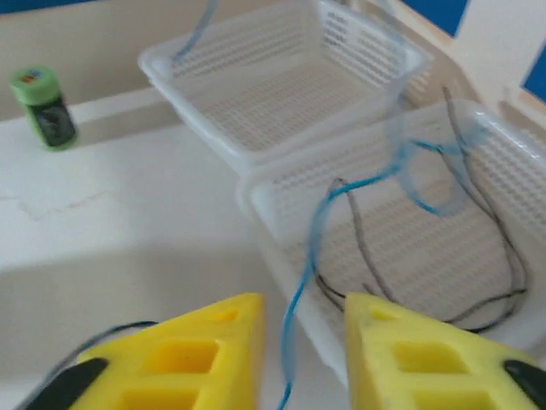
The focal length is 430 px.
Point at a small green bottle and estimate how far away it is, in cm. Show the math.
Pixel: (34, 86)
Edge pixels: (26, 68), (66, 148)
Size in pixels = √((66 − 26)² + (148 − 68)²) = 89 px
True size ≈ 11.2 cm
Depth = focal length × true size / size in pixels = 430 × 11.2 / 89 = 54.1 cm
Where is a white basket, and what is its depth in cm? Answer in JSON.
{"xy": [276, 78], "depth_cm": 71.9}
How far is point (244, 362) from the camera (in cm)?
6.4
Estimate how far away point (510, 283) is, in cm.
48.0
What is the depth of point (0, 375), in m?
0.383
